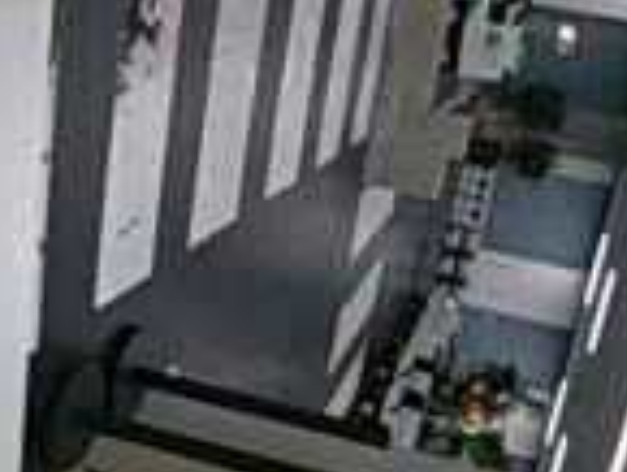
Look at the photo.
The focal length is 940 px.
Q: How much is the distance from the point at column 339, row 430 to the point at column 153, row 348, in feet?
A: 2.5 ft.
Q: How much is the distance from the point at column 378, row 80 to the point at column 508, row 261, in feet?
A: 30.9 ft.
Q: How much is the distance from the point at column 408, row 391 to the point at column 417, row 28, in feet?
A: 15.2 ft.
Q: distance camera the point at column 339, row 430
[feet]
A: 9.5 ft.
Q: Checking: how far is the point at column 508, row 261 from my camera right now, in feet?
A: 50.2 ft.
